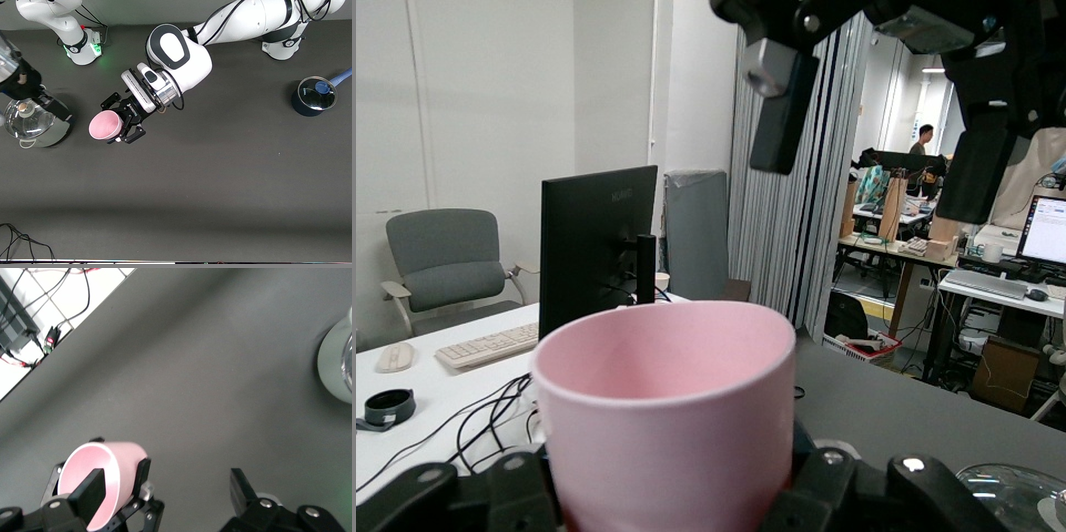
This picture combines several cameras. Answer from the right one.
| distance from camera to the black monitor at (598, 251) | 85.9 centimeters |
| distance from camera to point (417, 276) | 185.5 centimeters |
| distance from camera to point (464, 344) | 103.9 centimeters |
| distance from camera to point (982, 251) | 234.6 centimeters |
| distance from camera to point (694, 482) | 9.3 centimeters |
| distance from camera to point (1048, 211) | 212.1 centimeters |
